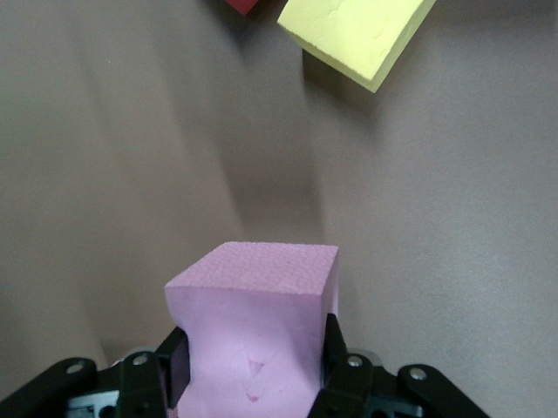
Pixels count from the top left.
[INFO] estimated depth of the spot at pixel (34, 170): 12.8 inches
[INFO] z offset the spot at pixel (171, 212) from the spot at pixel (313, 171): 1.8 inches
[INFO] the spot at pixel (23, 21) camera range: 11.4 inches
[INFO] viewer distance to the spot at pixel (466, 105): 8.2 inches
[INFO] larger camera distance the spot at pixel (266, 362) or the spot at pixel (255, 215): the spot at pixel (255, 215)
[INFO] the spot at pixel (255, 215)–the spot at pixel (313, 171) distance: 2.3 inches
